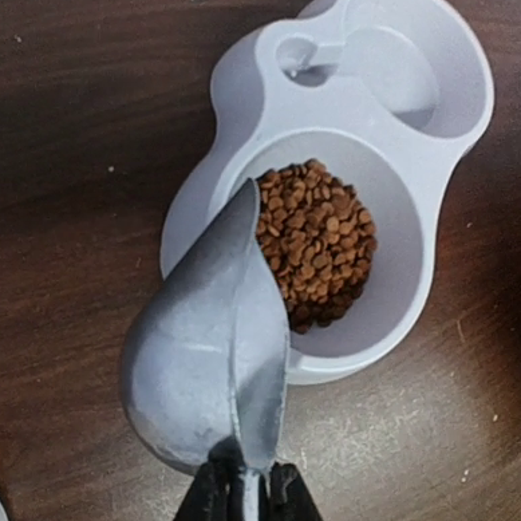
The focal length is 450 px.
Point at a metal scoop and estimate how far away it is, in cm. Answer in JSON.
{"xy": [206, 347], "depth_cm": 9.1}
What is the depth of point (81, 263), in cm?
24.3
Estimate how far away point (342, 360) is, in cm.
22.7
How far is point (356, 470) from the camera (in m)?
0.276
